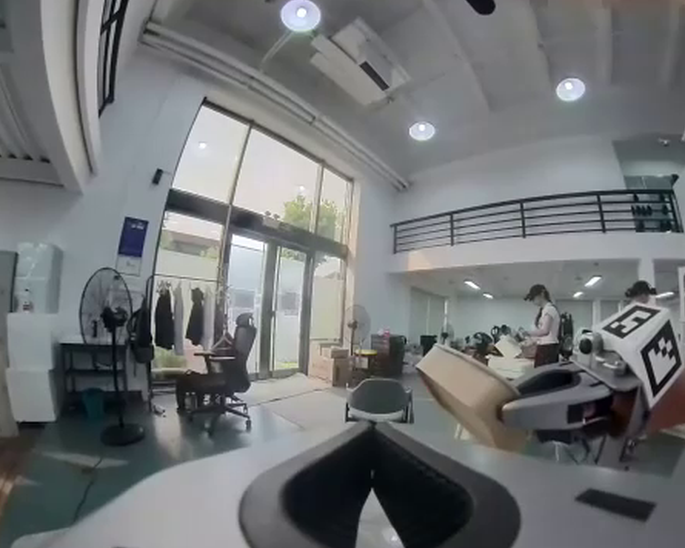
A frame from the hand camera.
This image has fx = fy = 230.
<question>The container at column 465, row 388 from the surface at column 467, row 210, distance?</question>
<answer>5.31 metres</answer>
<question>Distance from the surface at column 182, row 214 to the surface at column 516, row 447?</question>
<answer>3.78 metres</answer>
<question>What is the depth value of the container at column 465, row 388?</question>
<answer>0.19 metres</answer>
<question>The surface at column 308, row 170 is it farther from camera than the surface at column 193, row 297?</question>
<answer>Yep</answer>
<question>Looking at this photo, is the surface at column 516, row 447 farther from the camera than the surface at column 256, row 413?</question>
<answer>Nope</answer>
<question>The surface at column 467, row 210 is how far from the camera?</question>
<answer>4.59 metres</answer>
